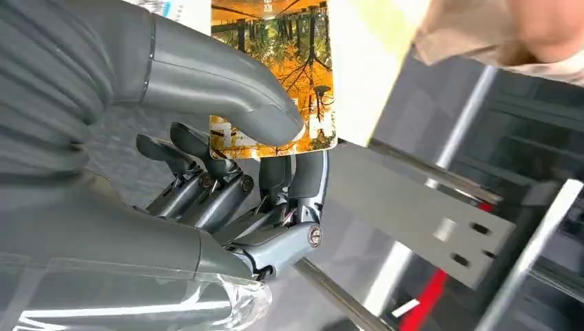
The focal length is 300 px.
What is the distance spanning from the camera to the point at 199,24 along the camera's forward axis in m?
0.279

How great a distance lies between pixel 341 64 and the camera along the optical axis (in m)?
0.432
